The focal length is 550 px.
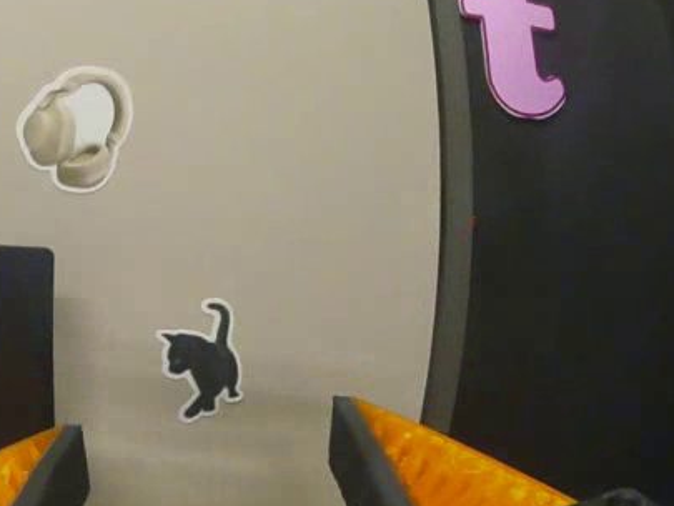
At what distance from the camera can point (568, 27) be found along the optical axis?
79.8cm

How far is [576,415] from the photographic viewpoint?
848 mm

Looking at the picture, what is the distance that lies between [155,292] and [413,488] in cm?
16.1

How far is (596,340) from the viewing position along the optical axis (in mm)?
836

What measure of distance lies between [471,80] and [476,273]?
343mm

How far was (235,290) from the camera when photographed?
245mm

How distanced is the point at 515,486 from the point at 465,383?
2.582 ft

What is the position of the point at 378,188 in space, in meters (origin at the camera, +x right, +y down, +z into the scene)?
(0.022, -0.036, 0.268)

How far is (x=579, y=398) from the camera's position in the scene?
845mm

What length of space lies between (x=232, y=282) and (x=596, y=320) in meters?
0.782

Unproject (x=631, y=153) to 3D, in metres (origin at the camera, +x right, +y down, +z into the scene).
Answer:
(0.522, -0.166, 0.809)

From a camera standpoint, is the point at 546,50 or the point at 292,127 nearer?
the point at 292,127

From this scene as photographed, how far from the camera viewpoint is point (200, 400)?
9.55 inches

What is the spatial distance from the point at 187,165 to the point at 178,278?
0.194 ft

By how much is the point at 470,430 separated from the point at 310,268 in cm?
73.3

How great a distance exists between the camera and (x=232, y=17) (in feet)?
0.768

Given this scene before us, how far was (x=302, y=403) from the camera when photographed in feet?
0.858

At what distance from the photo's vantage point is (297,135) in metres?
0.251

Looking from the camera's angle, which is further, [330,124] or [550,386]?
[550,386]

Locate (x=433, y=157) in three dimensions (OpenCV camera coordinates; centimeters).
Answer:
(5.3, -5.6, 27.8)
